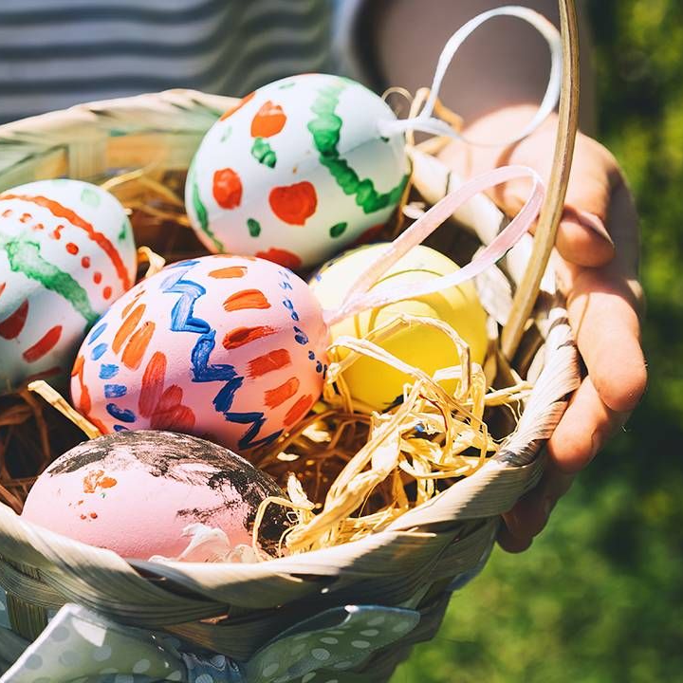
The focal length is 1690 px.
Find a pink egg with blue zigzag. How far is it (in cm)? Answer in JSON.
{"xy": [205, 353], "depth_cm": 38.0}
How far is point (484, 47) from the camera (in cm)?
45.8
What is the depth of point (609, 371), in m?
0.35
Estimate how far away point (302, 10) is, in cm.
49.3
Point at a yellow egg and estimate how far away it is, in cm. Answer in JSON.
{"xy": [410, 338], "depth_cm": 39.4}
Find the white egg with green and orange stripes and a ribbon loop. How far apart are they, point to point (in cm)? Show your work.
White egg with green and orange stripes: pixel (297, 172), depth: about 41.0 cm
Ribbon loop: pixel (431, 224), depth: about 38.6 cm
Offset in the image plane: about 3.2 cm
Depth offset = 41.0 - 38.6 = 2.4 cm
Total distance = sqrt(offset in the image plane^2 + depth offset^2) = sqrt(3.2^2 + 2.4^2) = 4.0 cm
